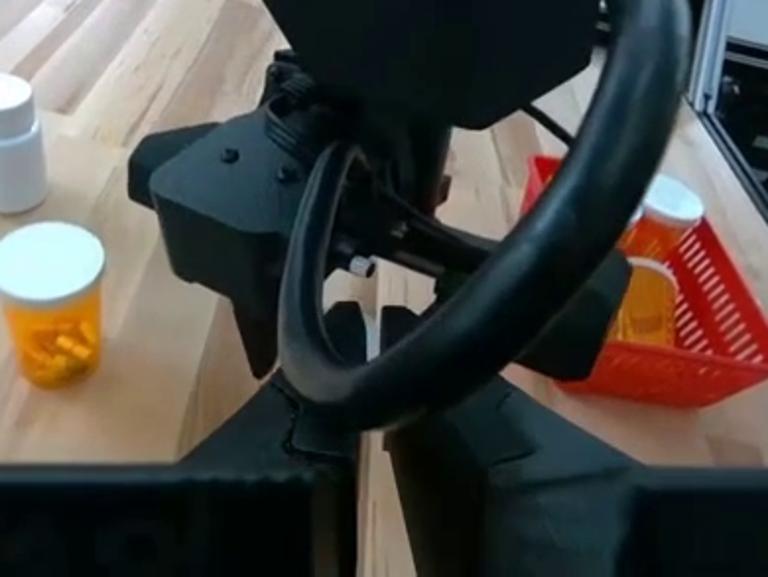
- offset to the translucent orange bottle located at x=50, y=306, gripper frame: Left 11.7 centimetres, down 5.9 centimetres, forward 12.8 centimetres
